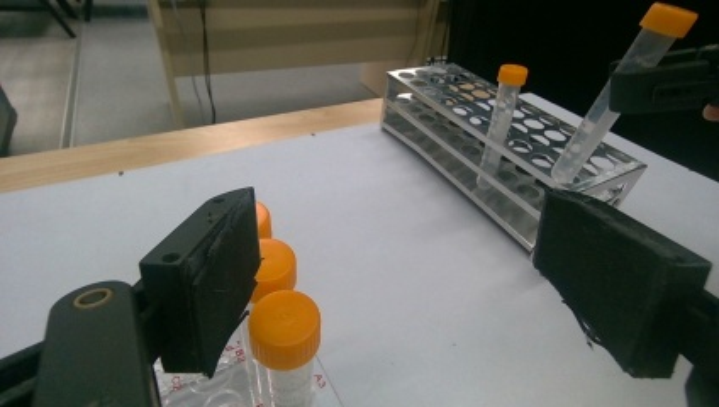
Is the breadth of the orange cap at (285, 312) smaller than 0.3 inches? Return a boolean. False
